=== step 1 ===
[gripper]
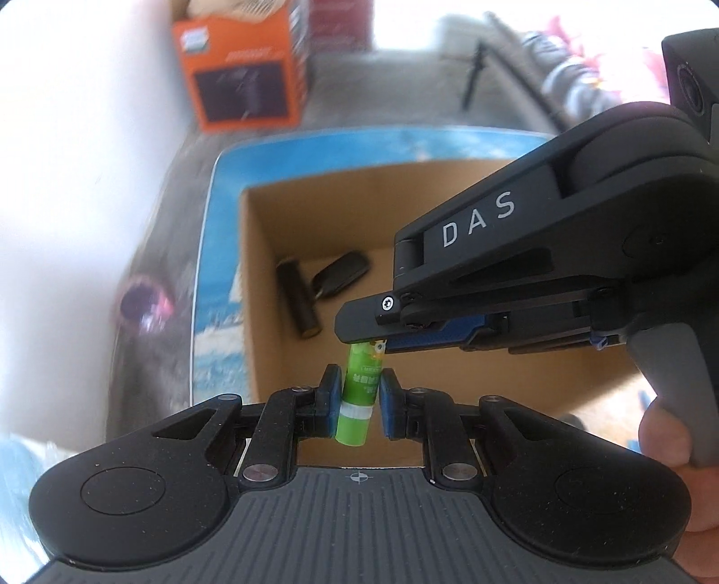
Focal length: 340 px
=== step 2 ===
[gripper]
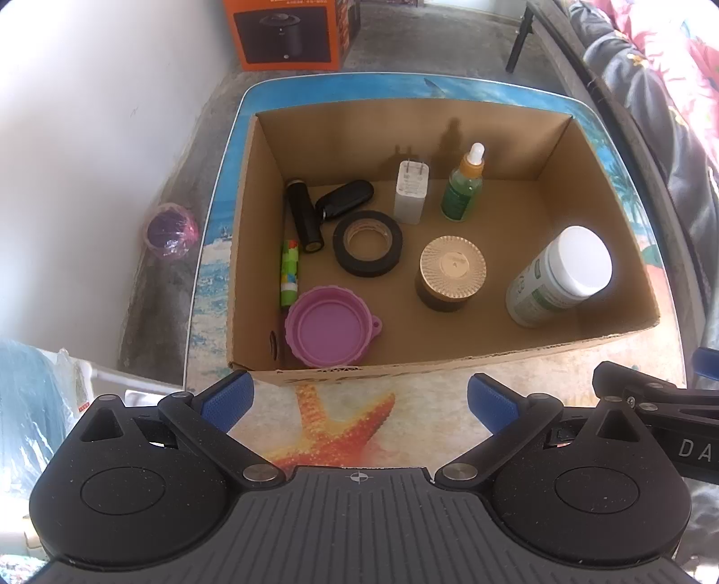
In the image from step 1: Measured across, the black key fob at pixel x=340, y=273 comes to 3.0 cm.
